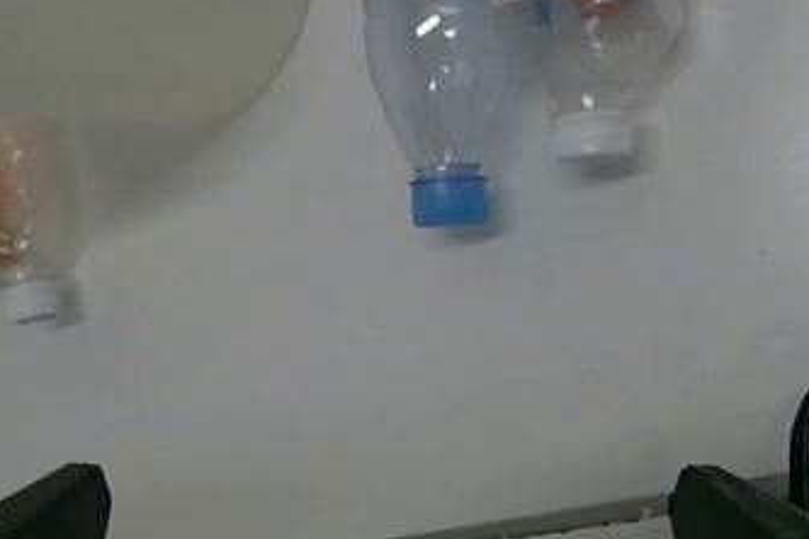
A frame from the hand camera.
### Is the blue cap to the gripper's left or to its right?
right

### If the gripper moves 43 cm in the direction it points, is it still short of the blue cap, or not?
Nope.

